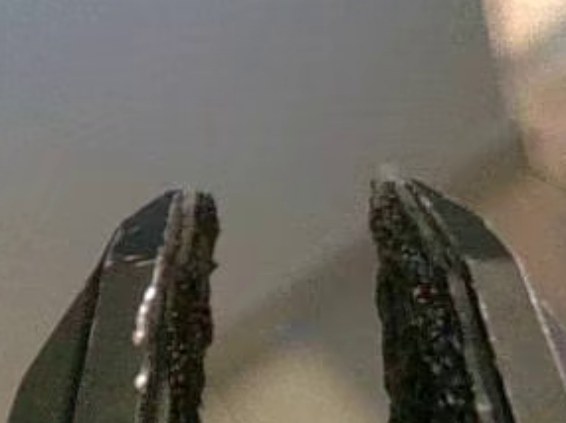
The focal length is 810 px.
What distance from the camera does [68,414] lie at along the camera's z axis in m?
0.072

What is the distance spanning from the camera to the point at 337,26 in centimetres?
87.2

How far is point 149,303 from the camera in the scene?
8.1 cm

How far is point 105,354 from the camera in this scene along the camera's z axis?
0.076 m

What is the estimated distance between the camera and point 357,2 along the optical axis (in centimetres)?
87.1

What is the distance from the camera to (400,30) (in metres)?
0.910

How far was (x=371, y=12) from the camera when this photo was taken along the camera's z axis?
0.883 meters

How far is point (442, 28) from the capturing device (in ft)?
3.062

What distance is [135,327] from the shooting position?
7.9 centimetres
